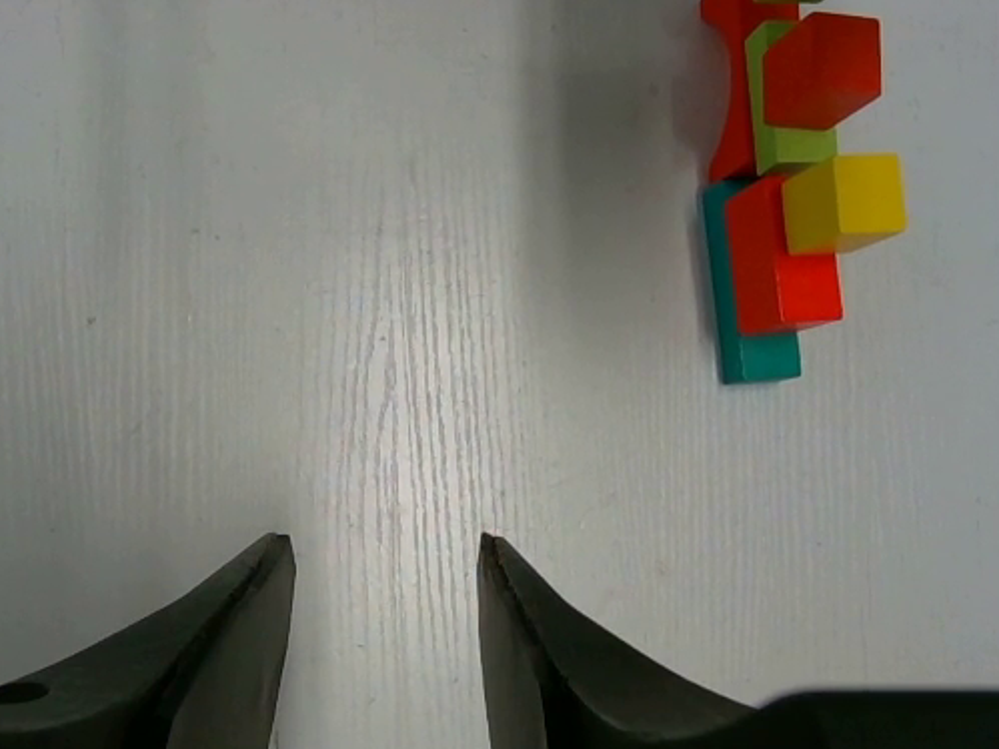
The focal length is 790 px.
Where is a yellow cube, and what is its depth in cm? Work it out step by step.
Position in the image: (845, 205)
Opposite edges: (839, 156), (849, 251)
Size in the image = √((849 - 839)² + (251 - 156)²) = 96 px
Physical size ≈ 3.0 cm
Depth = focal length · physical size / size in the image = 790 · 3.0 / 96 = 24.7 cm
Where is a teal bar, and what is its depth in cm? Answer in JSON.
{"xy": [747, 357], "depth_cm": 28.6}
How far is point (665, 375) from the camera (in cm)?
29.2
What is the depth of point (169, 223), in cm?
25.8
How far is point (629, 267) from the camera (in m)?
0.291
